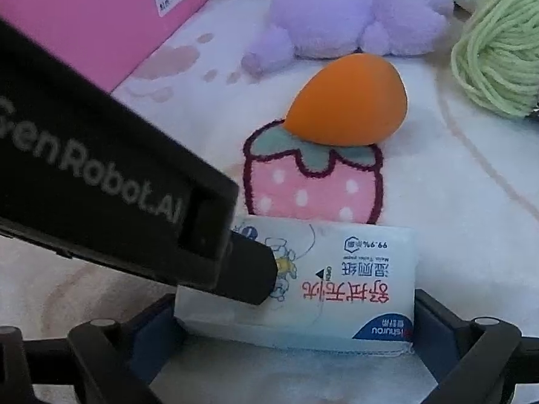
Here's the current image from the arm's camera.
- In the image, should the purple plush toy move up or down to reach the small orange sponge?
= down
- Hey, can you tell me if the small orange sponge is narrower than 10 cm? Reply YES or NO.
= YES
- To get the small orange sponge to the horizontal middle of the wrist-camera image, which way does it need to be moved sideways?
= left
